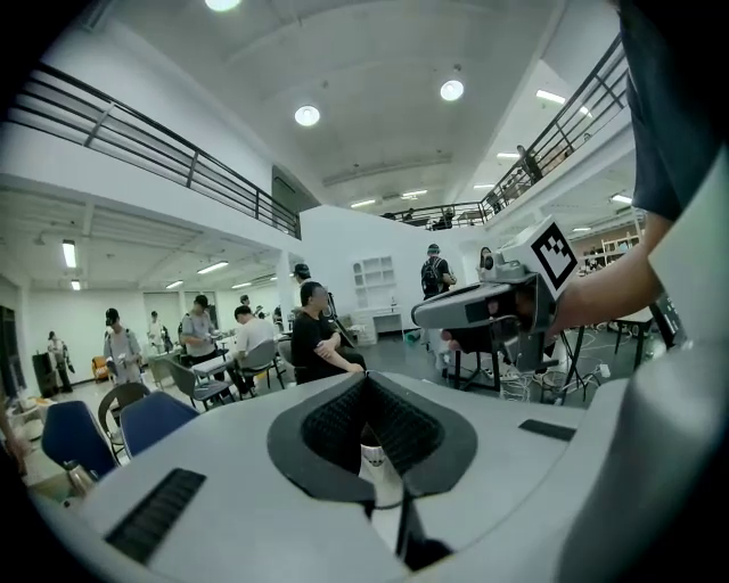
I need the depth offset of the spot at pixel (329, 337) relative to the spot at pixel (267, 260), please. Around -2.77 metres.
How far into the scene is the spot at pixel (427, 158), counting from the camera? Around 5.73 metres.
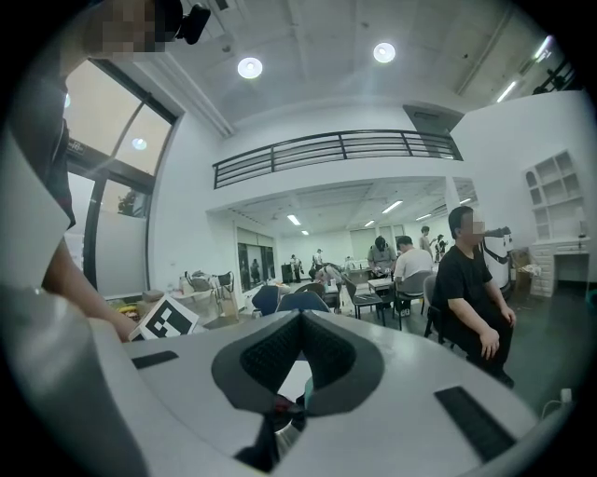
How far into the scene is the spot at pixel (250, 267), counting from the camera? Around 5.00 metres.
